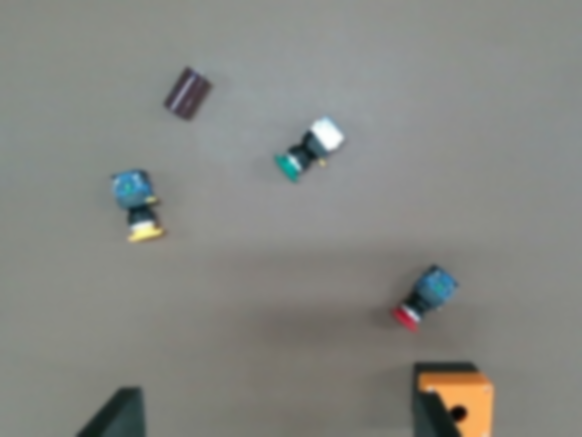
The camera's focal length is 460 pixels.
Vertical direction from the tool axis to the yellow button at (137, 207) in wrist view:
up
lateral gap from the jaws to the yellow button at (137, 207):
left 0.188 meters
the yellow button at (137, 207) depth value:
0.528 meters
